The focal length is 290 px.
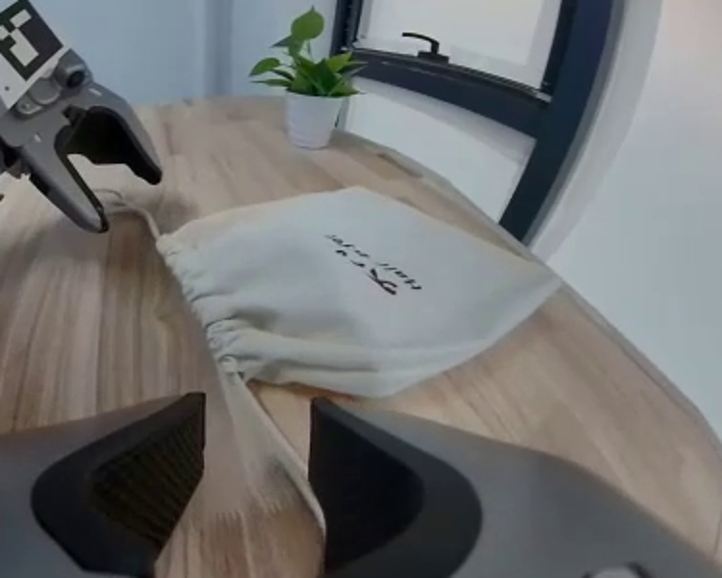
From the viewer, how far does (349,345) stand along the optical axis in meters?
0.190

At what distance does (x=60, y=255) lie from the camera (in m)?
0.173

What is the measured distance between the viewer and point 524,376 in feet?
0.760

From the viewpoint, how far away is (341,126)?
1.183 metres

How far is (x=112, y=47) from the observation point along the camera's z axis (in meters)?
0.911

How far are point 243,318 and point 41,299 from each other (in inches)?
6.87

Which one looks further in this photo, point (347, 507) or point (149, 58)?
point (149, 58)

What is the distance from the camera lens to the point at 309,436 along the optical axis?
0.513ft

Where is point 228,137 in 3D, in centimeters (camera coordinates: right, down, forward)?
(-24.0, -29.3, 47.1)

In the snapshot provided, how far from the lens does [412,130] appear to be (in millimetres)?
920

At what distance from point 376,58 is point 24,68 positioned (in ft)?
3.568

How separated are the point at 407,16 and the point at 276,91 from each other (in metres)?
0.573

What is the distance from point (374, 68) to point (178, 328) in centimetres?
111.8

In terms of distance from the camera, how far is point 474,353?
0.740 feet

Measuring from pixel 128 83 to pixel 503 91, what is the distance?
6.294 ft

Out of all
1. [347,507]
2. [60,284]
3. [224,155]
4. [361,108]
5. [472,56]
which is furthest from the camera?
[361,108]

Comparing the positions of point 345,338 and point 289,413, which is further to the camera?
point 345,338

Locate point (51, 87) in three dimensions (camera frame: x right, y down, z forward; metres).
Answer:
(-0.216, -0.152, 0.102)

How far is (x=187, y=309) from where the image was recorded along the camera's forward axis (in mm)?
188

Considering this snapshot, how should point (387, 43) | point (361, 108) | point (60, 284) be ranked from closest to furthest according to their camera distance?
point (60, 284) → point (387, 43) → point (361, 108)

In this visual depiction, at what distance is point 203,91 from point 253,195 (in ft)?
4.970

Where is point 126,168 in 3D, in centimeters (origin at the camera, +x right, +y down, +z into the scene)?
(-33.4, -17.8, 30.9)
